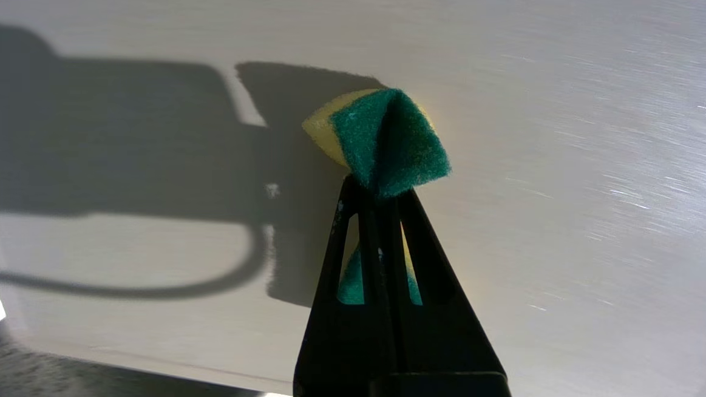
### How far back from the lens is point <196, 391>?
It's roughly 10.0 inches from the lens.

### 18 inches: is point <265, 394> farther than that from the camera?
Nope.

### I'd like the distance from the camera to point <70, 369>.
10.8 inches, roughly.

### Looking at this photo, what's the depth of point <122, 380>?
Estimated at 10.4 inches.

### From this vantage point, how far off is point <164, 384>?
10.2 inches or so.

